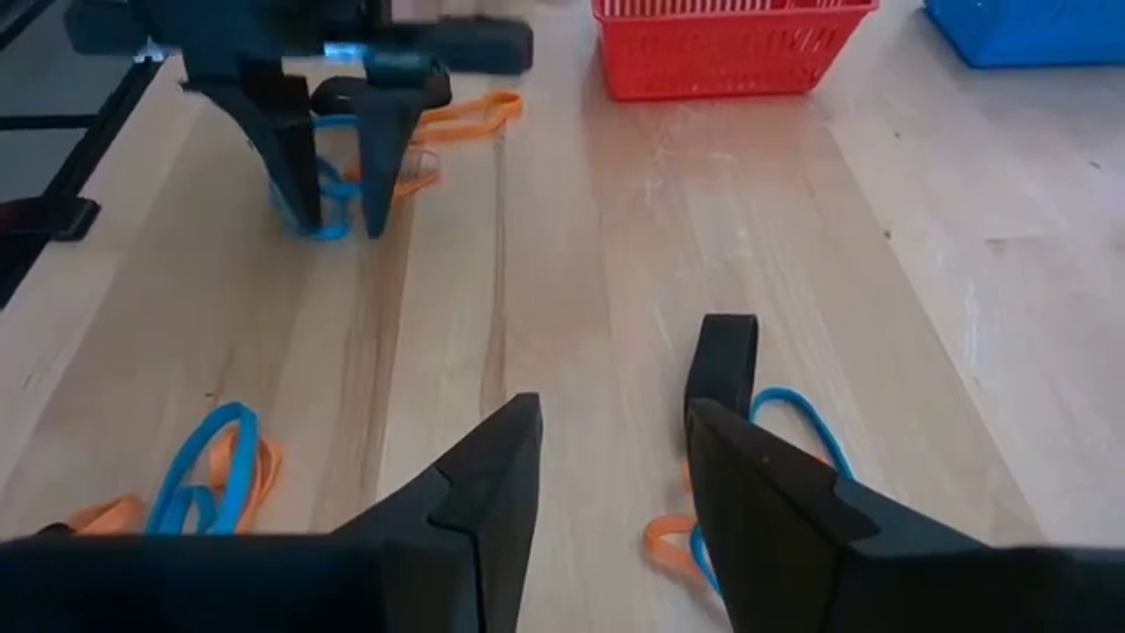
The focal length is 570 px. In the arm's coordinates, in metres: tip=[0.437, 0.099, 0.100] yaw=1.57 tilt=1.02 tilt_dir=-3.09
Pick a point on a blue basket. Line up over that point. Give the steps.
Blue basket: at (1002, 32)
Spot straight below the gripper: (620, 564)
Error right in the picture: about 0.245 m
Error up in the picture: about 0.296 m
Picture right, in the arm's axes = (cos(yaw), sin(yaw)) = (cos(1.57), sin(1.57)) = (0.001, 1.000)
Picture up, in the arm's axes = (-sin(yaw), cos(yaw)) = (-1.000, 0.001)
Move = error right * picture right + error up * picture up = 0.245 * (0.001, 1.000) + 0.296 * (-1.000, 0.001) = (-0.296, 0.245) m
Goal = tip + move = (0.437, 0.099) + (-0.296, 0.245) = (0.141, 0.344) m
Distance to move = sqrt((-0.296)^2 + 0.245^2) = 0.384 m
Lined up already (within 0.02 m)? 0.384 >= 0.02, so no
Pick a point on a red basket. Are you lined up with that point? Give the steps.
Red basket: at (686, 46)
Spot straight below the gripper: (620, 564)
Error right in the picture: about 0.049 m
Error up in the picture: about 0.259 m
Picture right, in the arm's axes = (cos(yaw), sin(yaw)) = (cos(1.57), sin(1.57)) = (0.001, 1.000)
Picture up, in the arm's axes = (-sin(yaw), cos(yaw)) = (-1.000, 0.001)
Move = error right * picture right + error up * picture up = 0.049 * (0.001, 1.000) + 0.259 * (-1.000, 0.001) = (-0.259, 0.049) m
Goal = tip + move = (0.437, 0.099) + (-0.259, 0.049) = (0.178, 0.148) m
Distance to move = sqrt((-0.259)^2 + 0.049^2) = 0.264 m
Lined up (within 0.02 m)? 0.264 >= 0.02, so no
